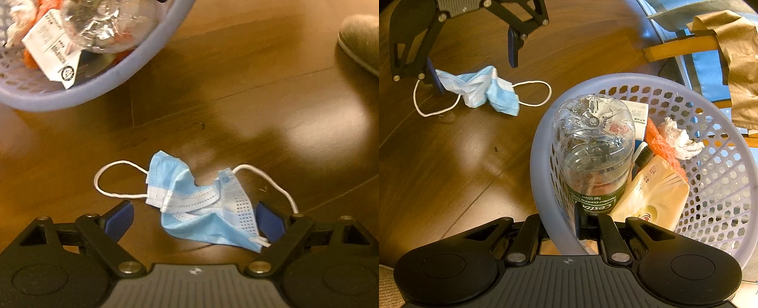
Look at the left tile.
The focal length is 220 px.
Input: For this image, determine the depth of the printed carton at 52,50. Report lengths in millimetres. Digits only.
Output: 141
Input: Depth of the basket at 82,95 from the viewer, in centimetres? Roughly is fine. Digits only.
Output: 16
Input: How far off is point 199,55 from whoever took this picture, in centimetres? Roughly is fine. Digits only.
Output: 29
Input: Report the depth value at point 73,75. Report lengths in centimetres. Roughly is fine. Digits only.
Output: 15
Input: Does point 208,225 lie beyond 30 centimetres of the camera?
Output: no
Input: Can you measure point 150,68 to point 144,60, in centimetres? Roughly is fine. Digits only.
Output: 15
